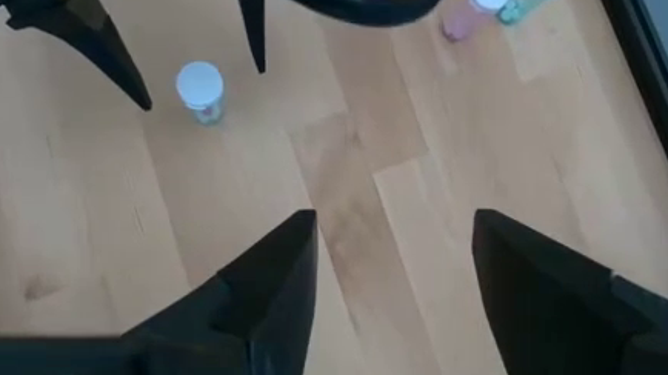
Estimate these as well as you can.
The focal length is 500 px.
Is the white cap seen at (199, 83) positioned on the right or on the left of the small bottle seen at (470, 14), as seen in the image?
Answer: left
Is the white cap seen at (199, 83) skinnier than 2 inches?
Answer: Yes.
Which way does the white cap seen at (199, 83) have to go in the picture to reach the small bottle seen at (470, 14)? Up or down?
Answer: up
